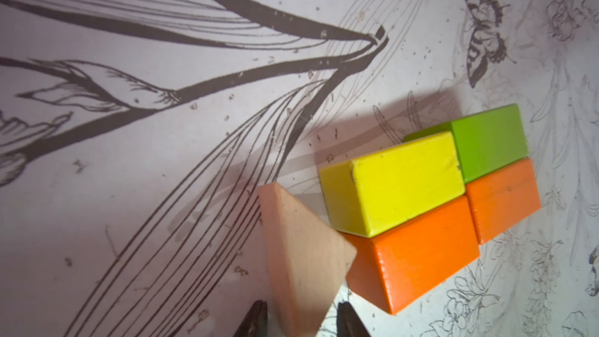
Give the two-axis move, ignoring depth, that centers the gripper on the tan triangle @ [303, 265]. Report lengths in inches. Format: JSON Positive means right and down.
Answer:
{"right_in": 0.0, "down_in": -1.2}
